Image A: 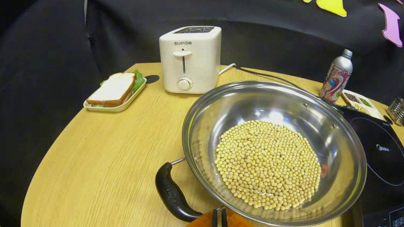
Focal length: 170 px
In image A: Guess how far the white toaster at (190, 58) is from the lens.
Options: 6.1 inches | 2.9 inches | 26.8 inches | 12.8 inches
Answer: 12.8 inches
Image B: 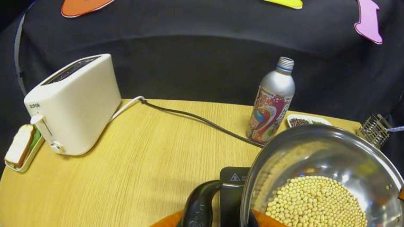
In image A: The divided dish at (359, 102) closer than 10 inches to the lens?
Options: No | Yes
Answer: No
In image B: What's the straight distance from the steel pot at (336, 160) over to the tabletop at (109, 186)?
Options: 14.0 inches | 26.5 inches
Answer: 14.0 inches
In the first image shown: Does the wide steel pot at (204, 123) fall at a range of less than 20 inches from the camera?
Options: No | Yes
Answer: Yes
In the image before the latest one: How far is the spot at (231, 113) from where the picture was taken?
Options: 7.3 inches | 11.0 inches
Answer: 11.0 inches
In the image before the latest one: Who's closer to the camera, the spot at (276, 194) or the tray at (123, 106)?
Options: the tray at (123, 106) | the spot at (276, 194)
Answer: the spot at (276, 194)
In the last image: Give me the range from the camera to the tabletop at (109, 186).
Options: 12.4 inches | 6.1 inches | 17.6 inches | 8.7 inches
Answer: 8.7 inches
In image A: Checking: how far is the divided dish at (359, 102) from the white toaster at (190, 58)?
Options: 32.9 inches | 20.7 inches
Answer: 20.7 inches
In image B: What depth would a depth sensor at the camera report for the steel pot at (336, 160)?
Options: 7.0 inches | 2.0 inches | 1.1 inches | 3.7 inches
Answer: 7.0 inches
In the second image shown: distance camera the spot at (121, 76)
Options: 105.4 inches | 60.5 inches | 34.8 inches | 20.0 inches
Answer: 20.0 inches
